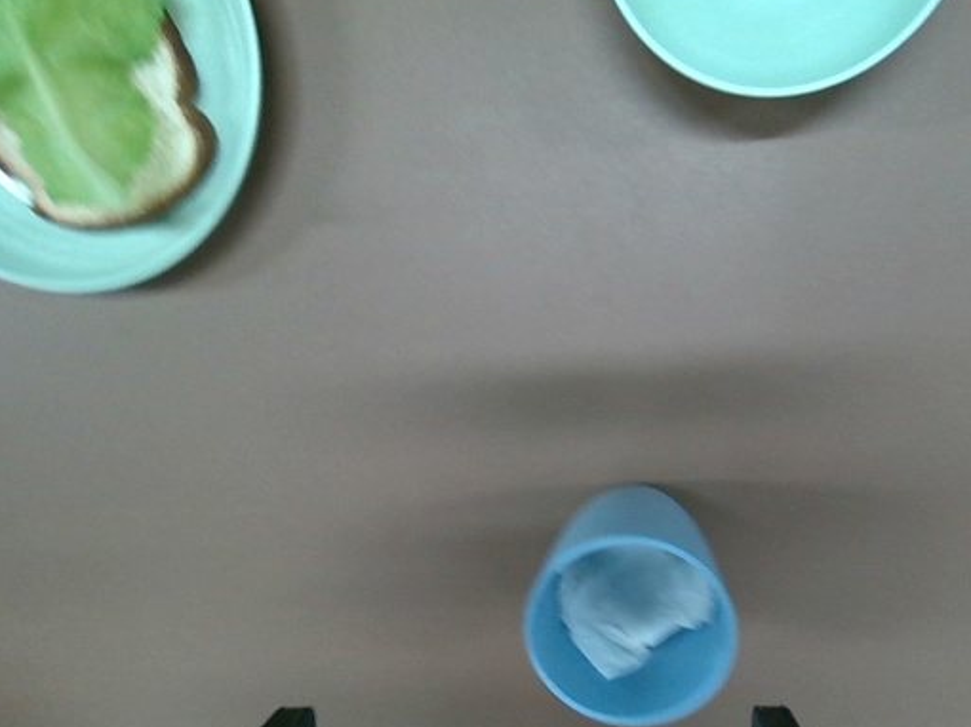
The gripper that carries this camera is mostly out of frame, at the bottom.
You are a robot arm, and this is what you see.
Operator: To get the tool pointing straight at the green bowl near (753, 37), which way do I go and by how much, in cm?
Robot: Right by 8.1 centimetres, up by 21.9 centimetres
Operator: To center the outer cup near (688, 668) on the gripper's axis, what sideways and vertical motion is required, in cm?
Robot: Right by 5.4 centimetres, down by 4.3 centimetres
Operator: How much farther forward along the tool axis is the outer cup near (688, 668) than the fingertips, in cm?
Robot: Roughly 13.9 centimetres
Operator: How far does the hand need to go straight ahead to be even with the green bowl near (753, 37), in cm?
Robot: Roughly 16.1 centimetres
